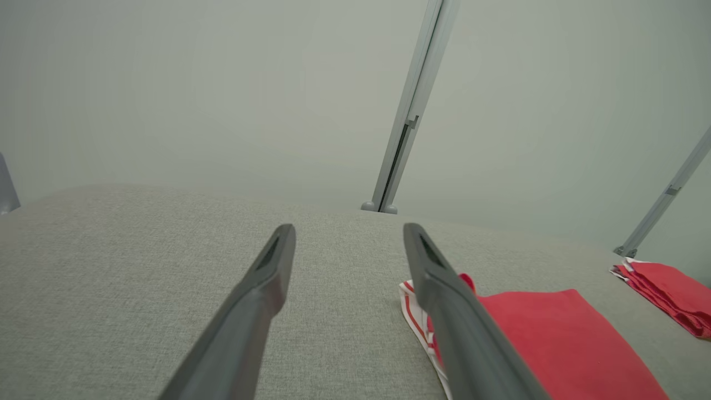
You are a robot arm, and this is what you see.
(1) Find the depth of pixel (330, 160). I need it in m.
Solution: 0.731 meters
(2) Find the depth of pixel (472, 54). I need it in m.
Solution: 0.644 meters
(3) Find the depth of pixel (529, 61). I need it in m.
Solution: 0.664 meters
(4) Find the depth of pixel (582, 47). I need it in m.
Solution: 0.658 meters
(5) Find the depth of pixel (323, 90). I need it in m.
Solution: 0.645 meters
